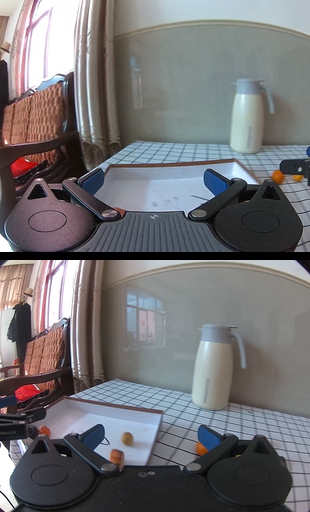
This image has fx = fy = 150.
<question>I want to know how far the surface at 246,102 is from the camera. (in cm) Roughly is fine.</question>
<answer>46 cm</answer>
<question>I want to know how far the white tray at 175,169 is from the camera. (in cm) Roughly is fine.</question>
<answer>37 cm</answer>
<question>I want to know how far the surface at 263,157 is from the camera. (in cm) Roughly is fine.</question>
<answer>44 cm</answer>
